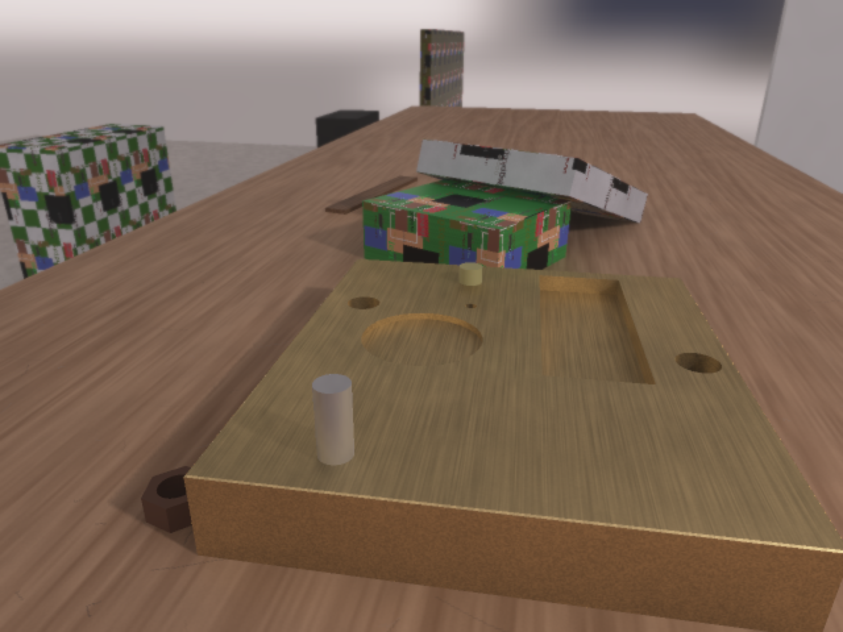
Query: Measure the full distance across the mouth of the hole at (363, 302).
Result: Approx. 1.6 cm
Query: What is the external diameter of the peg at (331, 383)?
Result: Approx. 1.1 cm
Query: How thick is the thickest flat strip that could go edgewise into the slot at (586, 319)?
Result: Approx. 4.2 cm
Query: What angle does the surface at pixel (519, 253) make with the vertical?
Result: Approx. 0 degrees
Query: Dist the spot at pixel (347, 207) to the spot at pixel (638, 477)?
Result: Approx. 44.5 cm
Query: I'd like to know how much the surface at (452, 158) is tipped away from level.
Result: Approx. 71 degrees
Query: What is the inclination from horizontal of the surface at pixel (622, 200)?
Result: Approx. 90 degrees
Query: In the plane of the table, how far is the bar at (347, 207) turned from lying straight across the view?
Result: Approx. 67 degrees
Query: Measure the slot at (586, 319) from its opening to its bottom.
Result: Approx. 0.9 cm
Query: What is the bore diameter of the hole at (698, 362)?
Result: Approx. 1.7 cm
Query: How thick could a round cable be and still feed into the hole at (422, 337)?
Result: Approx. 5.2 cm
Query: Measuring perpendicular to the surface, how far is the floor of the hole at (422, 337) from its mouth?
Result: Approx. 0.3 cm
